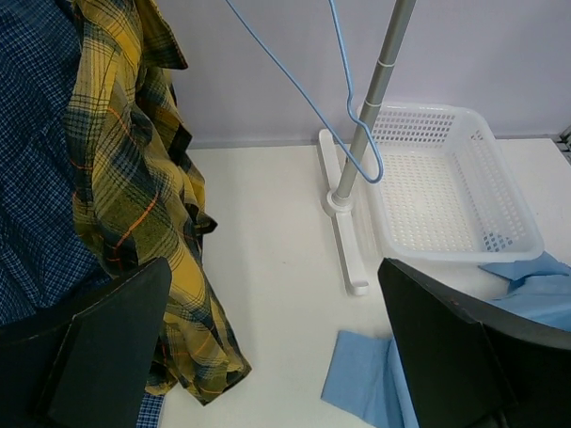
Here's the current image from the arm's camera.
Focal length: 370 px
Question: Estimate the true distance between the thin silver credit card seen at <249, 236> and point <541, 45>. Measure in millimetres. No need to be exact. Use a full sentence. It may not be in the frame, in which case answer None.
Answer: None

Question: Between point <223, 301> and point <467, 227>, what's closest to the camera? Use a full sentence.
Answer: Between point <223, 301> and point <467, 227>, the one closer to the camera is point <223, 301>.

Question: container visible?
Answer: yes

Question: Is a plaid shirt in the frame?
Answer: yes

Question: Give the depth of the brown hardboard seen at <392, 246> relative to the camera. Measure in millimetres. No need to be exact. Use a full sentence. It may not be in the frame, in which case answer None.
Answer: None

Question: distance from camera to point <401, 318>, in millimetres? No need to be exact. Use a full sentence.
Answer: The scene depth at point <401, 318> is 129 mm.

